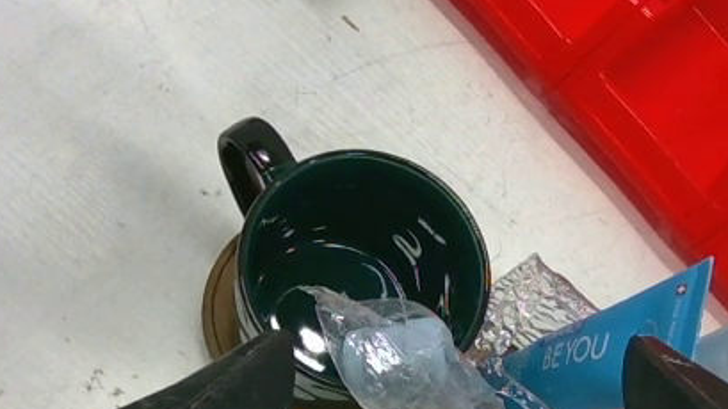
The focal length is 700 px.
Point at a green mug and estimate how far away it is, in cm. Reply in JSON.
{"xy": [358, 248], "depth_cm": 31.6}
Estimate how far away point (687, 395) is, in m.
0.108
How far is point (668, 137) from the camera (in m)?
0.448
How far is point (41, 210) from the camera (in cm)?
31.5
